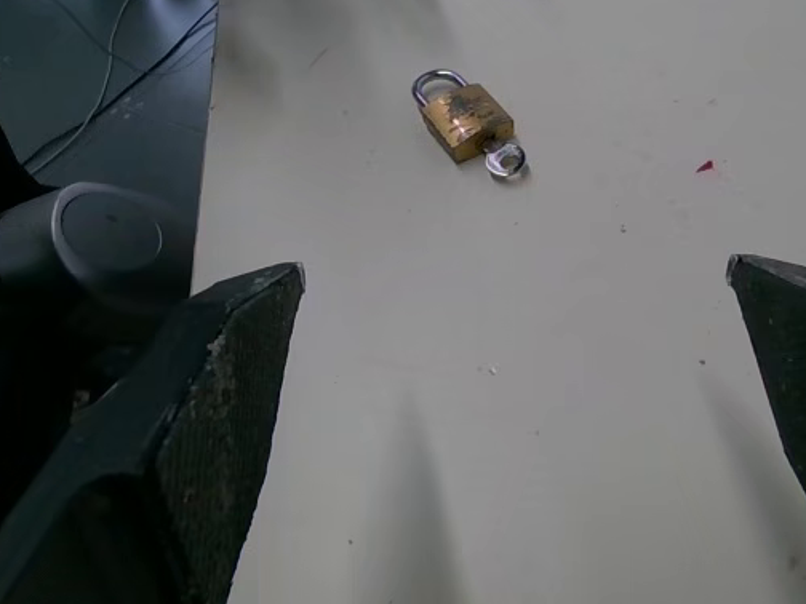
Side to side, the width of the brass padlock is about 22 mm.
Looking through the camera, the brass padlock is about 183 mm away.
